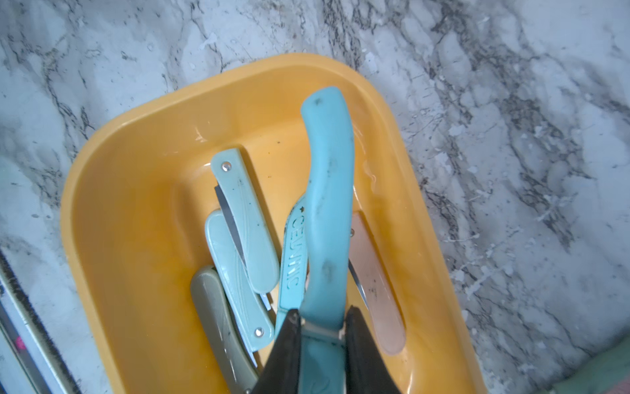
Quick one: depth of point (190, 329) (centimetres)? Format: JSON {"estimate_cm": 15.1}
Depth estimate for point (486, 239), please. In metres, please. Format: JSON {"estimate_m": 0.173}
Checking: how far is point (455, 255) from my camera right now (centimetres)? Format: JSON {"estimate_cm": 17.3}
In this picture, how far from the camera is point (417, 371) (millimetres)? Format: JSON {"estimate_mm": 167}
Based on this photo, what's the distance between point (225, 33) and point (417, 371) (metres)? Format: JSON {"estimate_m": 0.278}
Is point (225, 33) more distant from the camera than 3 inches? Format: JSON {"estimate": true}
